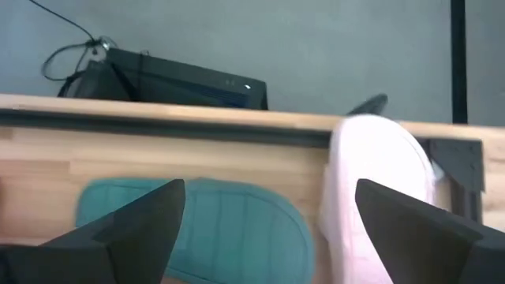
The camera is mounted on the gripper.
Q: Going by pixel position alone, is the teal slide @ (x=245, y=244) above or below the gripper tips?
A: Below.
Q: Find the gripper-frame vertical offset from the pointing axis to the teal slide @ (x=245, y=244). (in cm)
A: 11.2 centimeters down.
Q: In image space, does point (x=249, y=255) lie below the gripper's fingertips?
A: Yes.
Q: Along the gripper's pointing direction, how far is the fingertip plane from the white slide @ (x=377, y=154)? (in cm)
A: 12.2 centimeters.
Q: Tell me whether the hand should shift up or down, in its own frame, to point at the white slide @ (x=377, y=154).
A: Down.
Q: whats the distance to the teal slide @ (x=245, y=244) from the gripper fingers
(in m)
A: 0.143 meters.
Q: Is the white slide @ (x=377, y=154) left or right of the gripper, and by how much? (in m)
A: 0.108 meters to the right.
